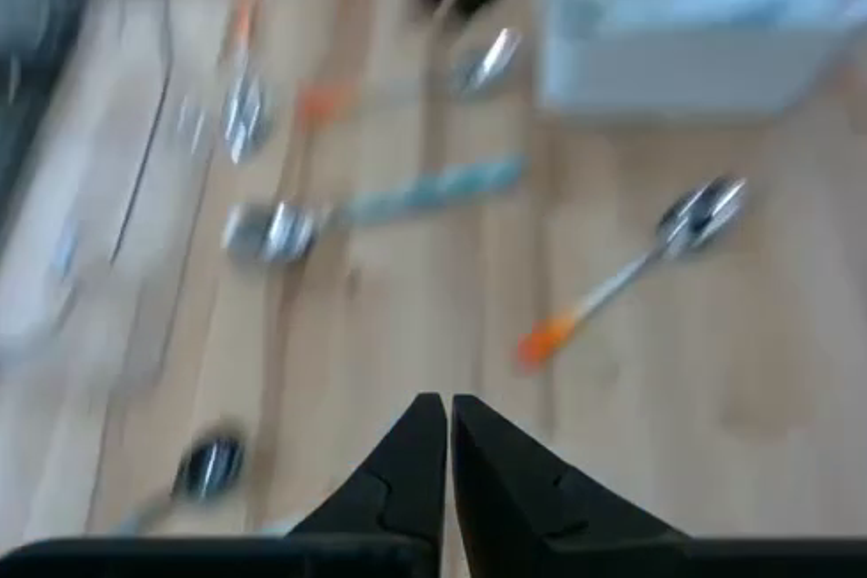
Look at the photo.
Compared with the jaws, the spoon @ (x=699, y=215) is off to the right.
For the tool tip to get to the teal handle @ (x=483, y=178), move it five centimetres to the right, one centimetre up and thirty-one centimetres forward.
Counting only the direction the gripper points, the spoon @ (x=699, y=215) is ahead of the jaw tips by twenty-six centimetres.
